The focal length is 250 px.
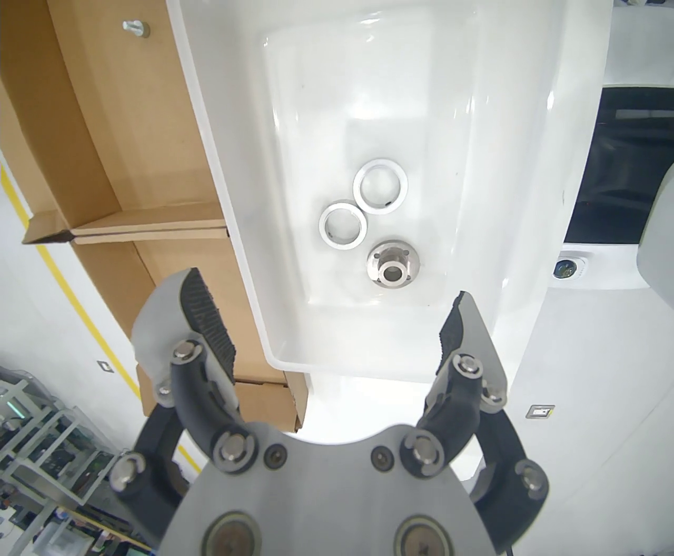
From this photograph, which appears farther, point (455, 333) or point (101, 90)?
point (101, 90)

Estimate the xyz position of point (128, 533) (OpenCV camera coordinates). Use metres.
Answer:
(-2.292, 2.873, 2.540)

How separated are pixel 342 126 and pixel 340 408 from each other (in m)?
0.418

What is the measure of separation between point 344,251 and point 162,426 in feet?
0.760

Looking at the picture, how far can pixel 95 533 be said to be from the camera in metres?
2.552

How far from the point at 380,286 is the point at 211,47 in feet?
0.802

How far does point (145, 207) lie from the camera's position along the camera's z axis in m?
0.303

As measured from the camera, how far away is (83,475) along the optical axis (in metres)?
2.854

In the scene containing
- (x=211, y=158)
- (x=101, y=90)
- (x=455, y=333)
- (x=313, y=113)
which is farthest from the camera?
(x=101, y=90)

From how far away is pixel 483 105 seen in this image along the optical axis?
0.193 m

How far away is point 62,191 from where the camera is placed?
0.833 feet

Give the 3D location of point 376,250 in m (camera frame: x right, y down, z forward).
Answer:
(0.051, -0.033, 0.266)

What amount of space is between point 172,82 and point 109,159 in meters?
0.131

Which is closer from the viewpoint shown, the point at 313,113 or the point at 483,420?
the point at 483,420

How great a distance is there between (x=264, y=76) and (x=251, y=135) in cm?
5.1

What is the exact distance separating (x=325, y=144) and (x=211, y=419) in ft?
0.762

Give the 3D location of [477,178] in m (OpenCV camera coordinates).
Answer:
(0.133, -0.093, 0.221)

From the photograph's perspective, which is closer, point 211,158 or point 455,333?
point 455,333

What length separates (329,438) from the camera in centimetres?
49.5

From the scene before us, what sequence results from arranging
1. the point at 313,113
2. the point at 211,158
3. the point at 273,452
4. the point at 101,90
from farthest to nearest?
the point at 101,90
the point at 313,113
the point at 211,158
the point at 273,452

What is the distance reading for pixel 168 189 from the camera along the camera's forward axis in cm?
28.3

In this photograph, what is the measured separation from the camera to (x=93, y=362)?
6.291ft

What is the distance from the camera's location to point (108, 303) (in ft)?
1.045
